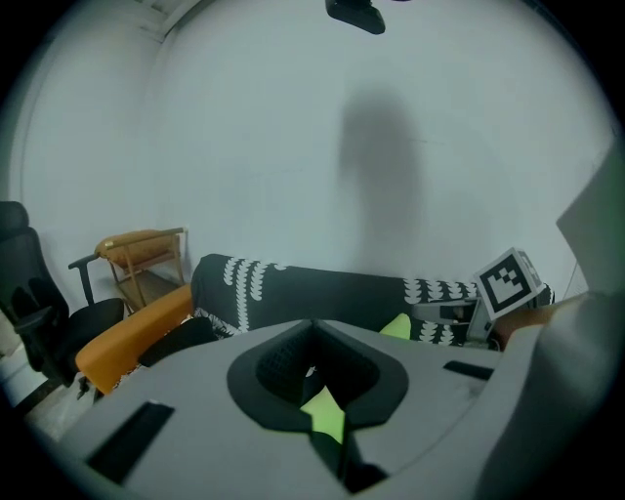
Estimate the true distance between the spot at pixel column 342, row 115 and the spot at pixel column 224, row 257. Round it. roughly 24 inches
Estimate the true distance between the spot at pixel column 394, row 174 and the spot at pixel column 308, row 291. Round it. roughly 15 inches
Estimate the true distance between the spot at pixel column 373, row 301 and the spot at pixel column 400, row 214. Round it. roughly 9 inches
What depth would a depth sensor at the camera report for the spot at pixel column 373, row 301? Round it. roughly 14 inches
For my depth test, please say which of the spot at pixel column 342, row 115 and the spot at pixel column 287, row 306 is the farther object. the spot at pixel column 287, row 306
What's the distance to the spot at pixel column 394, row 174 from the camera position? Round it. roughly 13 inches
